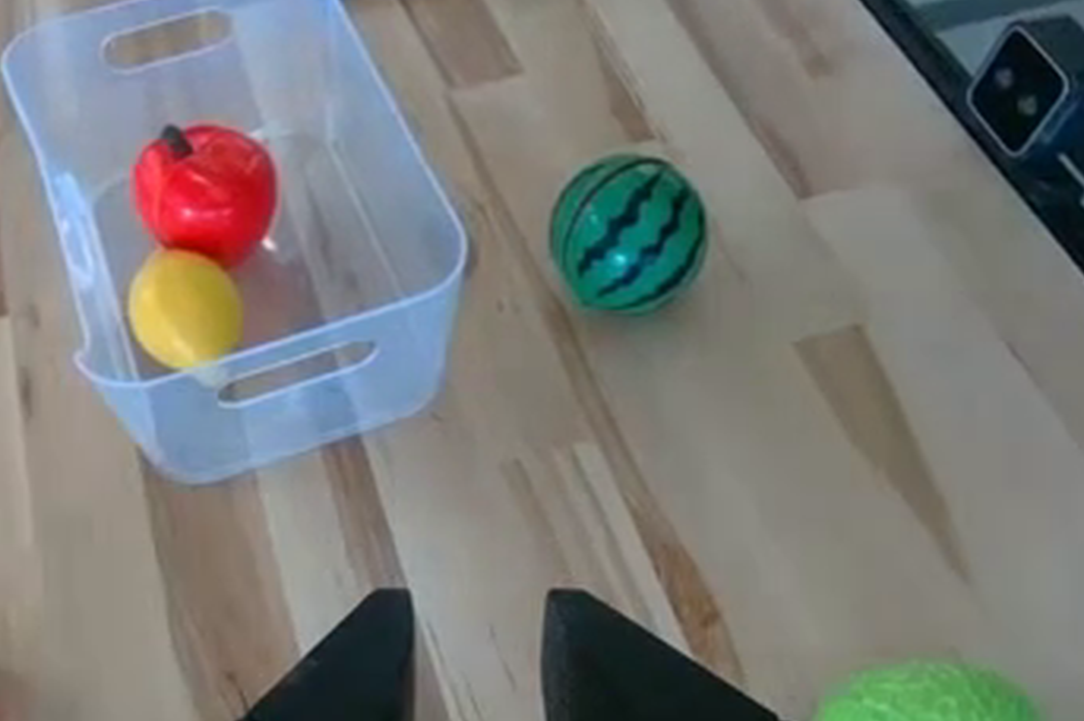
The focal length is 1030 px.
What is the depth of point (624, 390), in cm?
41.4
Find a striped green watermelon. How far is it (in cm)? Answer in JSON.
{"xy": [630, 207], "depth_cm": 39.4}
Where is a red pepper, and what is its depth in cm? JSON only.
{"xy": [200, 169], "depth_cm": 40.7}
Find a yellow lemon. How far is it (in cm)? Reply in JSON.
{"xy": [181, 292], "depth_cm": 38.9}
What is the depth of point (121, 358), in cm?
41.6
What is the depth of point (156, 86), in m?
0.454
